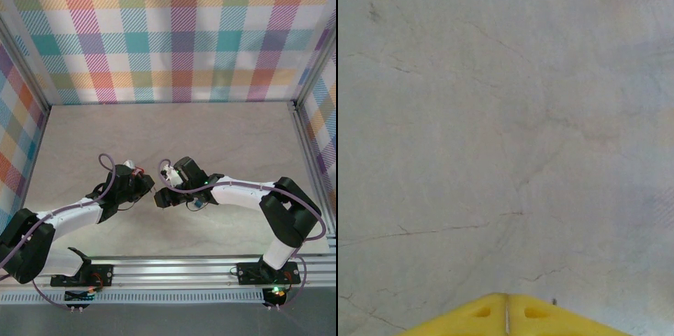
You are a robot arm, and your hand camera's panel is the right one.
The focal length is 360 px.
(1) Along the viewing direction, how far away is the surface at 419,93? In millimeters, please. Tell me briefly.
Solution: Somewhere near 185 mm.
(2) How much farther than the surface at 401,136 is the surface at 481,206 from the camera? In millimeters, please. Tell me briefly.
Solution: 44 mm, approximately.
(3) Camera-to-surface at 534,204 range? In millimeters, please. Tell me briefly.
Solution: It's 266 mm away.
